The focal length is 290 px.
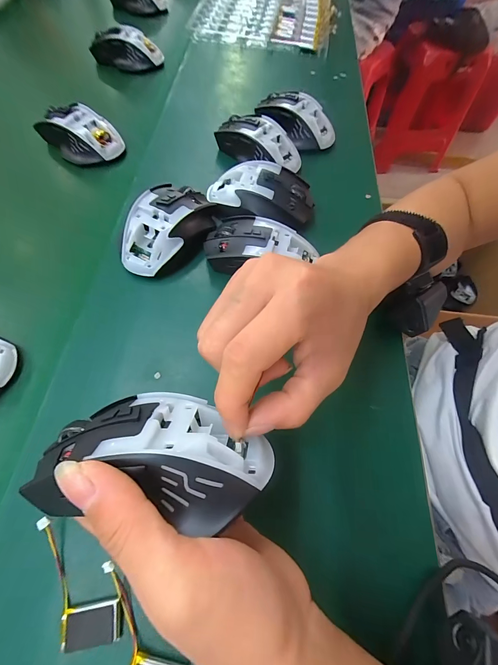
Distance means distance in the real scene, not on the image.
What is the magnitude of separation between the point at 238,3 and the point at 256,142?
546mm

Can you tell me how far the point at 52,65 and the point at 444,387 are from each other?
4.309 feet

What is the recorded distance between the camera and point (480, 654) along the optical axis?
13.7cm

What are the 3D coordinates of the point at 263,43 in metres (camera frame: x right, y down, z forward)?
(0.026, -0.522, 0.528)

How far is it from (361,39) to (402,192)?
0.861 m

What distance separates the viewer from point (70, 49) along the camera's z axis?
2.697ft

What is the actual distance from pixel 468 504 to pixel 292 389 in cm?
26.2

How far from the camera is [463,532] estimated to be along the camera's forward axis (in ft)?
0.944

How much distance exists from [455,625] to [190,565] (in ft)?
0.495

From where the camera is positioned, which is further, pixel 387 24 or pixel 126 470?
pixel 387 24

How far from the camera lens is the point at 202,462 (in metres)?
0.123

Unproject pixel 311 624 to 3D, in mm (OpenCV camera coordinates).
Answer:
(27, 126, 126)

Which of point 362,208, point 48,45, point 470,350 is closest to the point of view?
point 470,350

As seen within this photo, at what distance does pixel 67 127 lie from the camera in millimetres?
348

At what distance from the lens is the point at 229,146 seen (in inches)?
14.38

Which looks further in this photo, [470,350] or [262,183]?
[470,350]

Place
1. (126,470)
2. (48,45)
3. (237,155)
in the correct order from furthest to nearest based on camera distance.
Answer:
(48,45) → (237,155) → (126,470)

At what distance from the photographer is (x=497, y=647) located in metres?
0.136

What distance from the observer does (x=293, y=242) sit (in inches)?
10.99

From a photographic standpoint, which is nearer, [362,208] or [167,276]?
[167,276]

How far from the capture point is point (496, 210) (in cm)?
26.1

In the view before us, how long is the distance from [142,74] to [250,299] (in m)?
0.583

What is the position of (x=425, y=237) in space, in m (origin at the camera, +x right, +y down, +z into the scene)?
(0.141, -0.076, 0.233)
